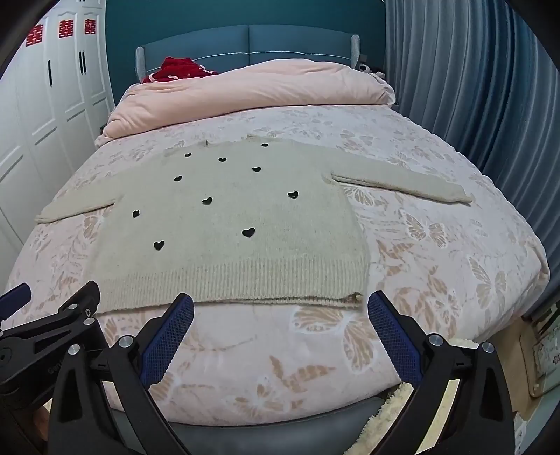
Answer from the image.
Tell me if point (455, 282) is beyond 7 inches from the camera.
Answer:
yes
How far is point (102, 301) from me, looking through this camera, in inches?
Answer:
Estimated at 9.3 inches.
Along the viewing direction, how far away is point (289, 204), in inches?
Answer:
Point (289, 204) sits about 15.2 inches away.
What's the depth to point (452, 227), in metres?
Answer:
Approximately 0.369 metres.
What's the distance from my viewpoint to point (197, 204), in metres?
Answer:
It's 0.388 metres away.
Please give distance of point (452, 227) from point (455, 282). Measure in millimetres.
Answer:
~166 millimetres
